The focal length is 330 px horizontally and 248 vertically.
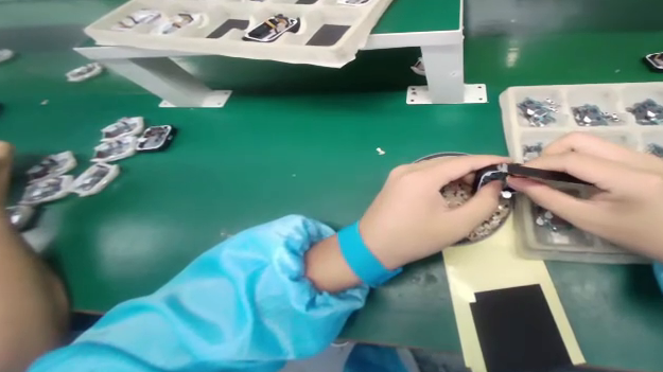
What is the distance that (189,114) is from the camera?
0.509 metres

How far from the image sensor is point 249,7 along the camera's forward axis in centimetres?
30.9

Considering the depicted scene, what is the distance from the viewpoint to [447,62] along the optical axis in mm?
285

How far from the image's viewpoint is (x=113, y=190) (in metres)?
0.492

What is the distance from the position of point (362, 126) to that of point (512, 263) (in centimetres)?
25.3

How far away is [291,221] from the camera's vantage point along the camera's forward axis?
0.308 meters

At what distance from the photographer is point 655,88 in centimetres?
25.7

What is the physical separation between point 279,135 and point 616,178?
371 mm

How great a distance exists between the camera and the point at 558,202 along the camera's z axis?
0.696ft

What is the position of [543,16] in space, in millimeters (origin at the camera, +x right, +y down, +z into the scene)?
(451, -481, 550)

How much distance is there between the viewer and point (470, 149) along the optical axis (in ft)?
1.189

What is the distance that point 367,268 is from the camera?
264 mm

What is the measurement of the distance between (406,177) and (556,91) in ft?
0.759

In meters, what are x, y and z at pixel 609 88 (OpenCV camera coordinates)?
(0.296, -0.130, 0.278)

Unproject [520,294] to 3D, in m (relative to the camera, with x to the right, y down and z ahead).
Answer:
(0.152, 0.117, 0.273)
